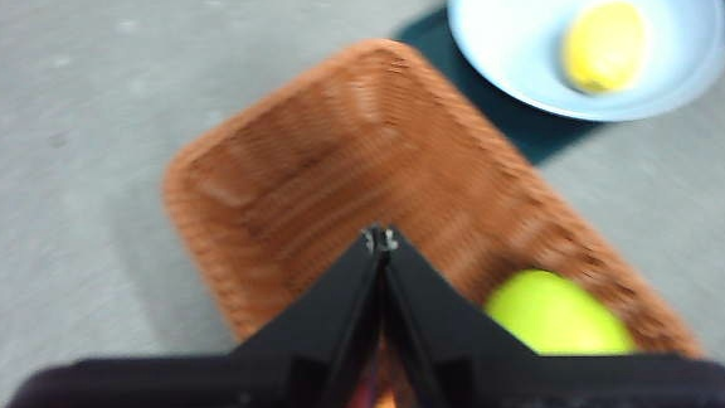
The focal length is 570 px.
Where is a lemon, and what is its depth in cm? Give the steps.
Pixel: (604, 45)
Edges: (604, 4), (604, 92)
Span in pixels = 92 - 4 = 88 px
Real span: about 6.5 cm
Distance from the camera = focal length * real span / span in pixels = 570 * 6.5 / 88 = 42.1 cm
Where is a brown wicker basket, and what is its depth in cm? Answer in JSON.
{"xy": [369, 140], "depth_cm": 43.6}
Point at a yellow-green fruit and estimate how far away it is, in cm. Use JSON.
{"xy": [545, 310], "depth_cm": 28.9}
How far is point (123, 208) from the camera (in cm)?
44.0
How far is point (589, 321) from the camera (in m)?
0.286
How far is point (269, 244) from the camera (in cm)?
40.2
